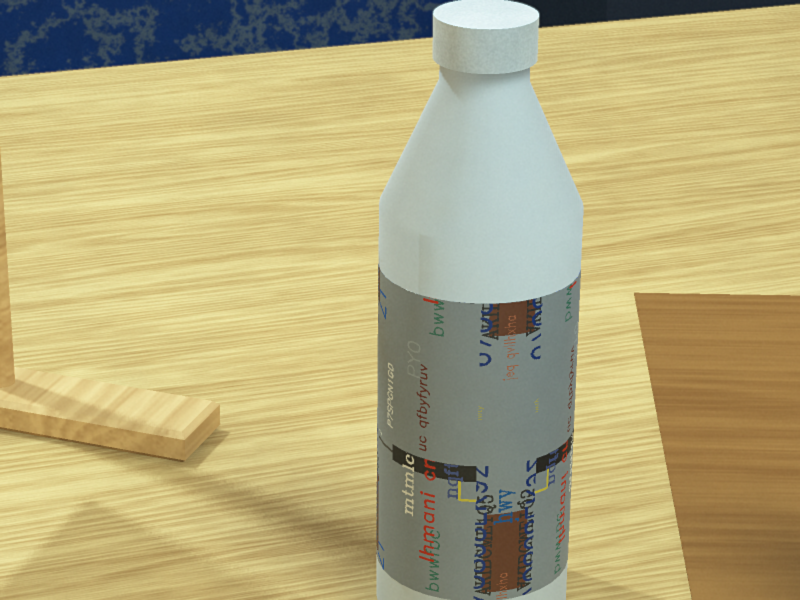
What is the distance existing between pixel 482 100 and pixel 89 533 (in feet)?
0.705

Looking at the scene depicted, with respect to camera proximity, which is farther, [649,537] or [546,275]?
[649,537]

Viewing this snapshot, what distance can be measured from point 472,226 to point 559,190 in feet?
0.097

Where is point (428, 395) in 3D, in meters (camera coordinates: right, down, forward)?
(0.008, 0.028, 0.666)

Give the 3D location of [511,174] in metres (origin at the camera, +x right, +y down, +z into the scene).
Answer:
(0.031, -0.035, 0.644)

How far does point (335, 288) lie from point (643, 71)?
0.334 metres

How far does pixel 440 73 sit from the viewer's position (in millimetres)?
651

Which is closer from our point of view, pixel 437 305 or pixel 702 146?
pixel 437 305

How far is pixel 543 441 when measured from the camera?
2.215 ft

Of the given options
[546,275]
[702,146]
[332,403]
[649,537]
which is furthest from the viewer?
[702,146]

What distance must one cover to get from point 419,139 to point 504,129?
2.6 centimetres

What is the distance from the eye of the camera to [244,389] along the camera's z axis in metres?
0.856

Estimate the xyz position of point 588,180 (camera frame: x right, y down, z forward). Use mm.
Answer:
(88, -56, 1063)

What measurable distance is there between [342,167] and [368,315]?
172 mm

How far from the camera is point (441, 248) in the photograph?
0.646 metres

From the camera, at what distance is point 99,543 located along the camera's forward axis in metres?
0.749

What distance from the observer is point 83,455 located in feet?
2.643

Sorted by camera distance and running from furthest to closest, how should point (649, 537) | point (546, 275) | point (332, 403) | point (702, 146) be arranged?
point (702, 146) → point (332, 403) → point (649, 537) → point (546, 275)

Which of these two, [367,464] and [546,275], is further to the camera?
[367,464]

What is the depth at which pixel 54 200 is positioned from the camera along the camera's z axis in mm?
1033

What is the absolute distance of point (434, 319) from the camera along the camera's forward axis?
2.150 feet

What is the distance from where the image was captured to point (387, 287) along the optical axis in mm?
667

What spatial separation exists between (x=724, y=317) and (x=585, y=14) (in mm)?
1942
